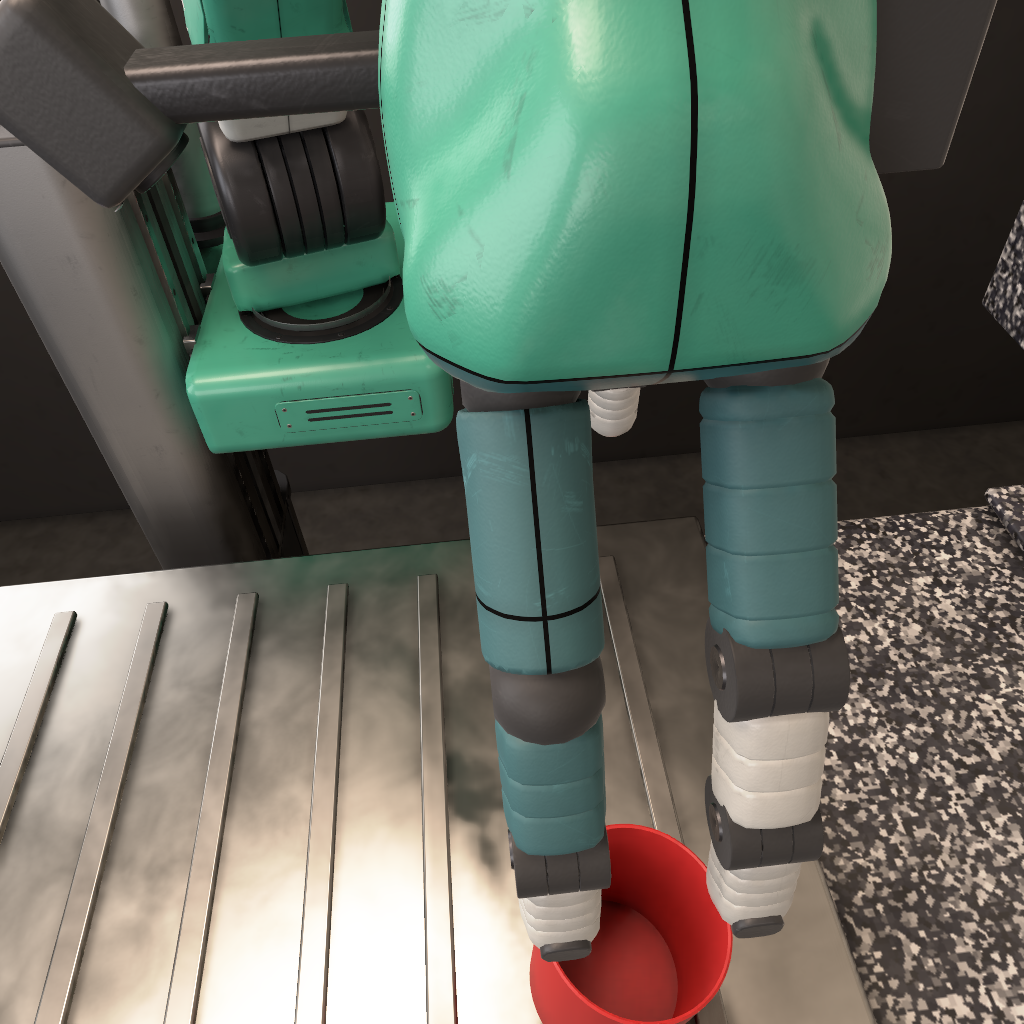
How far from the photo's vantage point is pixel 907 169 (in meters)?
0.132

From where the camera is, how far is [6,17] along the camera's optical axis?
0.106 m

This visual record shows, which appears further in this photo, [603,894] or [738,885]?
[603,894]

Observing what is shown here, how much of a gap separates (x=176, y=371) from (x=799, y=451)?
0.624m

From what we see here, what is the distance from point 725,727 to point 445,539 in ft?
5.877

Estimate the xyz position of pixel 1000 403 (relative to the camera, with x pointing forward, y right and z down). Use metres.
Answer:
(2.063, 1.210, -0.269)

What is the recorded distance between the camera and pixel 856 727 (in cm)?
55.4

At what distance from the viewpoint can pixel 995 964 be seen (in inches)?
17.80

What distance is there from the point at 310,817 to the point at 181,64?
1.528ft

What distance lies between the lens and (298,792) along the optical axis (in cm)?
52.1

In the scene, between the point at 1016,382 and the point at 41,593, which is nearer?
the point at 41,593

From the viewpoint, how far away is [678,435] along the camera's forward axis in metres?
2.035

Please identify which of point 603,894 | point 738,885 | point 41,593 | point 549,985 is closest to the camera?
point 738,885

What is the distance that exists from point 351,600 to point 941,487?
69.13 inches

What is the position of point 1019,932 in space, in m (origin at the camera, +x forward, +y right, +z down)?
(0.463, 0.282, 0.234)

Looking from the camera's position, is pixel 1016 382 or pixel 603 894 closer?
pixel 603 894

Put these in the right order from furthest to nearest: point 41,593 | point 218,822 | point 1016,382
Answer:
point 1016,382
point 41,593
point 218,822

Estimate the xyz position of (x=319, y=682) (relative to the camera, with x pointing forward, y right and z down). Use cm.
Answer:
(57.7, -13.3, 11.8)

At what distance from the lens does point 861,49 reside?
0.345 feet

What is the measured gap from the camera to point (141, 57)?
118 mm

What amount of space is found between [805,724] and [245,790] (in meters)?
0.469

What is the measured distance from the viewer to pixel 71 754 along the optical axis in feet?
1.793

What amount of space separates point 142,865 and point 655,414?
5.413ft
